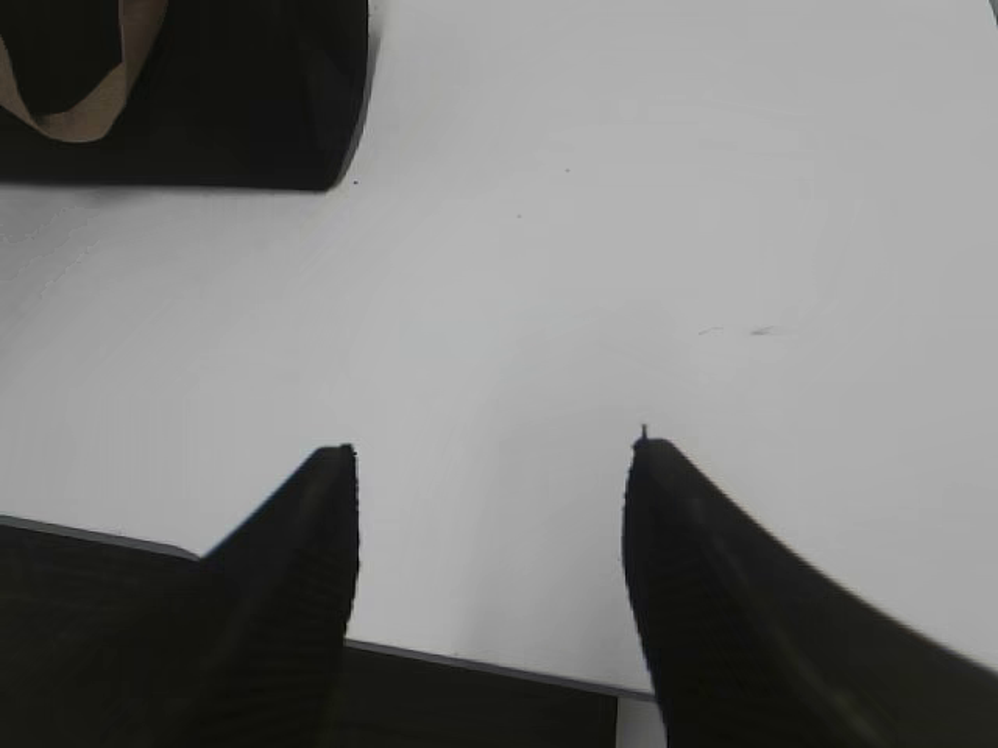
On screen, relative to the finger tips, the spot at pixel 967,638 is lower.
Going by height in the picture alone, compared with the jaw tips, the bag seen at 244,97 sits higher.
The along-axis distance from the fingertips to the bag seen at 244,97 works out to 307mm.
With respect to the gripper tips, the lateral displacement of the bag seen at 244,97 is 120mm to the left.
